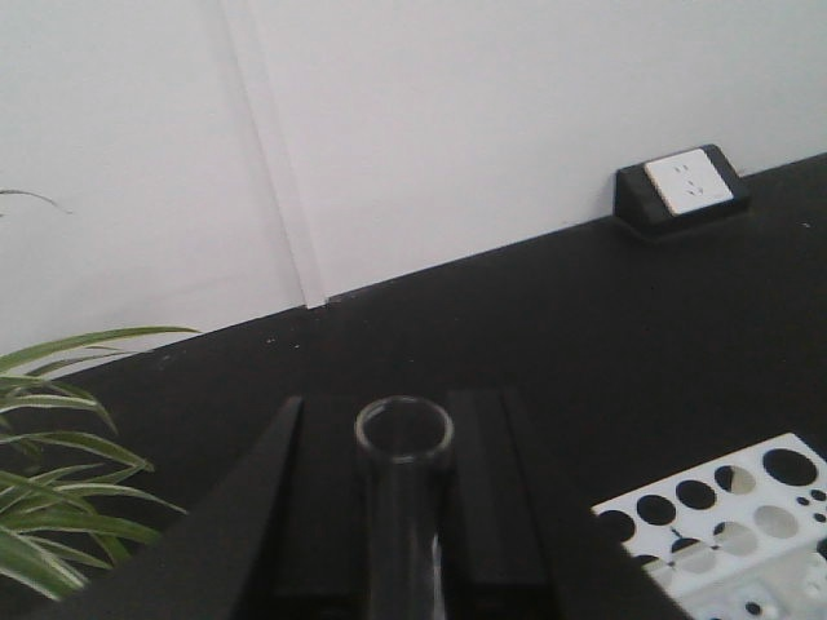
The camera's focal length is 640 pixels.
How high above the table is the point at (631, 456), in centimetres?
around 0.0 cm
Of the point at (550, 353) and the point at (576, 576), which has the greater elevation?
the point at (576, 576)
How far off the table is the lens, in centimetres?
around 44.6 cm
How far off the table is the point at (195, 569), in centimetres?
around 38.6 cm
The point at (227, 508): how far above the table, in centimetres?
around 38.1 cm
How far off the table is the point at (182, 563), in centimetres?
around 38.6 cm
